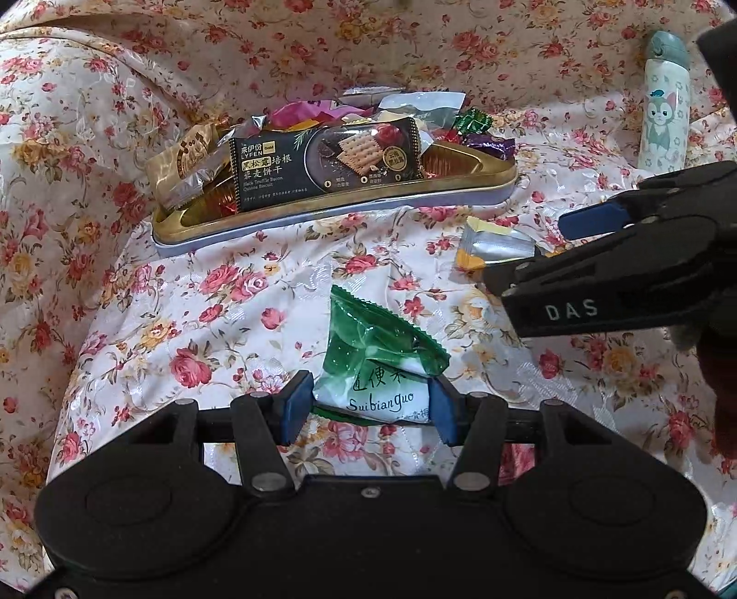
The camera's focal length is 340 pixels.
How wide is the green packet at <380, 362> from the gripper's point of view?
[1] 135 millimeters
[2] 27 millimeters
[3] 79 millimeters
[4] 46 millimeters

[4] 46 millimeters

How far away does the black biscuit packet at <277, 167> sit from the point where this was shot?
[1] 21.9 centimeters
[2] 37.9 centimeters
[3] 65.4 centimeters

[1] 21.9 centimeters

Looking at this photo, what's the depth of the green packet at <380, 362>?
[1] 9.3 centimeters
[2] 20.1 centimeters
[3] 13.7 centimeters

[3] 13.7 centimeters

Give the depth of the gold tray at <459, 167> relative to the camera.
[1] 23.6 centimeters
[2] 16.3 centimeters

[1] 23.6 centimeters

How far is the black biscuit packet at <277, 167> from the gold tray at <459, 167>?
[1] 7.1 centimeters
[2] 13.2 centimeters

[2] 13.2 centimeters

